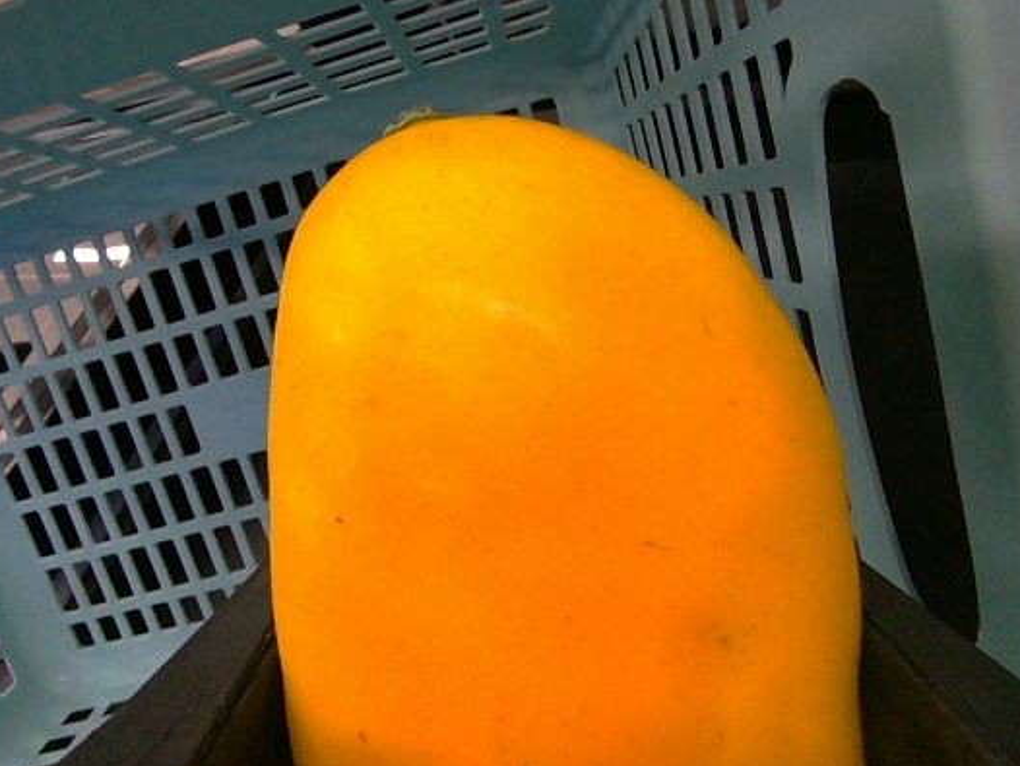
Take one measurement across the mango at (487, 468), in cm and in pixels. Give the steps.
Actual size ≈ 5.4 cm
Edge pixels: (270, 468), (844, 468)
Size in pixels = 844 - 270 = 574 px
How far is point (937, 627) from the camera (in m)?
0.08
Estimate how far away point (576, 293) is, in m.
0.07
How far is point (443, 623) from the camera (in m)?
0.07
